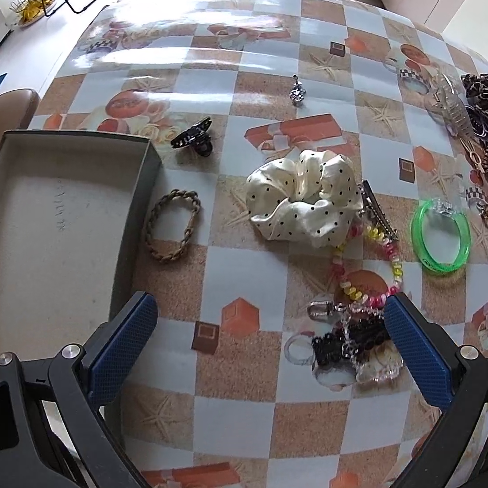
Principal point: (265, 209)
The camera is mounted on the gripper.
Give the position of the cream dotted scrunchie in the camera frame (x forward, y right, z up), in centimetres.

[21.0, 3.1, 1.2]

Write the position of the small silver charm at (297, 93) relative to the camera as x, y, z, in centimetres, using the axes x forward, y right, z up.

[26.6, 2.9, 12.8]

